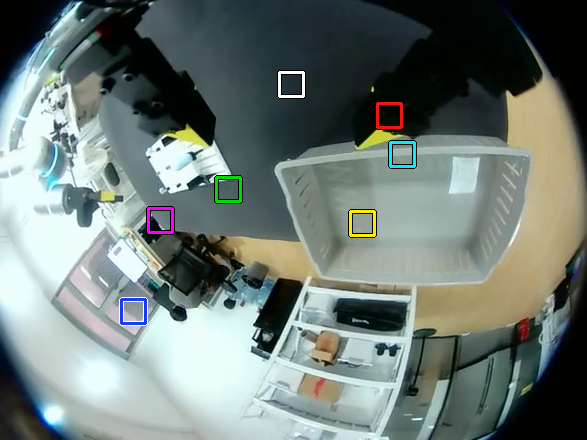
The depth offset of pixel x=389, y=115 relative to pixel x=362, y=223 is -27.1 centimetres.
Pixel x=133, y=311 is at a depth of 214.4 centimetres.
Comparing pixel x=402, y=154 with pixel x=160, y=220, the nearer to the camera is pixel x=402, y=154.
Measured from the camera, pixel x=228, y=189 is 40.8 centimetres away.
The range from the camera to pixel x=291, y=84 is 21.1 centimetres.
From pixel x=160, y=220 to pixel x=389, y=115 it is 93.5 centimetres.
